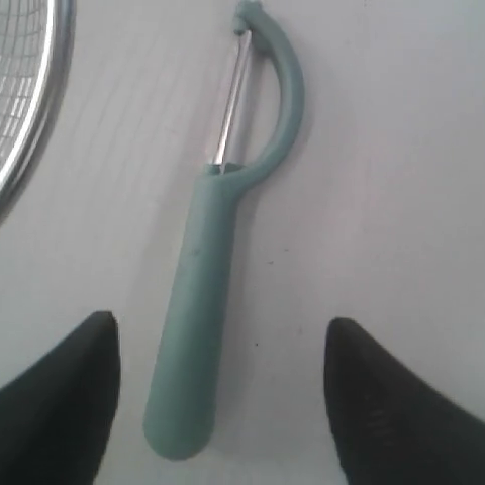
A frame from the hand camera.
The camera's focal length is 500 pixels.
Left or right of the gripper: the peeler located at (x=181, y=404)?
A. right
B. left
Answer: B
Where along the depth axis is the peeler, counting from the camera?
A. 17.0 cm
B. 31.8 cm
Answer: A
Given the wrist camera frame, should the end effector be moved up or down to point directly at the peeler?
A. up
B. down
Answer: B
